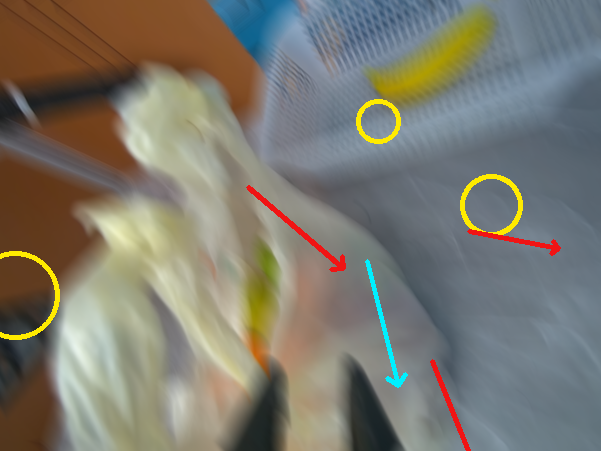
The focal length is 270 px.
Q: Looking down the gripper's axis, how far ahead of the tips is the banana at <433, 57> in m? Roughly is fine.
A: 0.31 meters
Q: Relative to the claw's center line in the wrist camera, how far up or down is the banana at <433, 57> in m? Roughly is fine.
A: up: 0.11 meters
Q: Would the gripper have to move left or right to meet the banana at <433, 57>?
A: right
